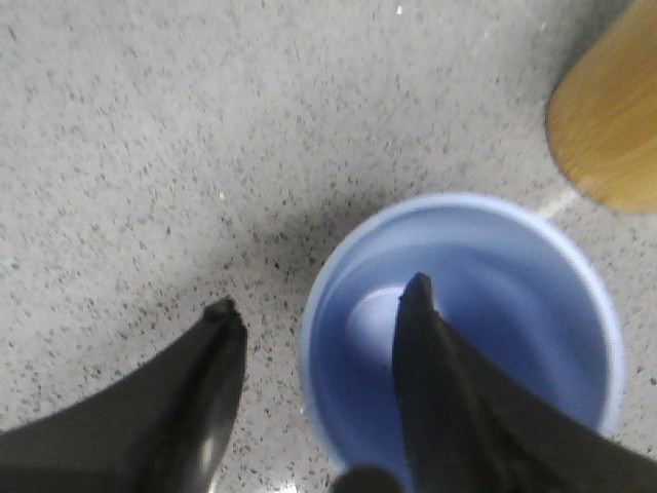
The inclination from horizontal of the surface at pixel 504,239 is 81°.
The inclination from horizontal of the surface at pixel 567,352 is 78°.
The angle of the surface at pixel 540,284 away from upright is 12°.
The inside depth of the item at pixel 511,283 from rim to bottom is 4 inches.
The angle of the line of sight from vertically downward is 10°.
